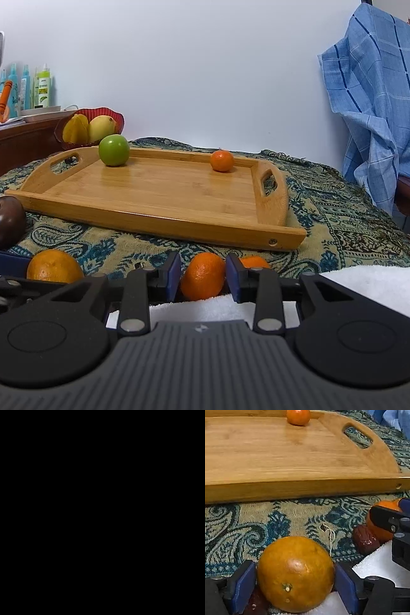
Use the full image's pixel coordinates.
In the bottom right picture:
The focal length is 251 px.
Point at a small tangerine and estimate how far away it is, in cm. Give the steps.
Location: (298, 415)
Endpoints: (285, 415), (310, 415)
Span in pixels = 310 - 285 = 25 px
Physical span ~ 4.3 cm
Depth = focal length * physical span / span in pixels = 251 * 4.3 / 25 = 43.2 cm
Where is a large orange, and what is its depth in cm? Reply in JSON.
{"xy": [296, 574], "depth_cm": 13.3}
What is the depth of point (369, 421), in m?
0.643
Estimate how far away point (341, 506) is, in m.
0.268
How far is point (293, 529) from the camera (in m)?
0.231
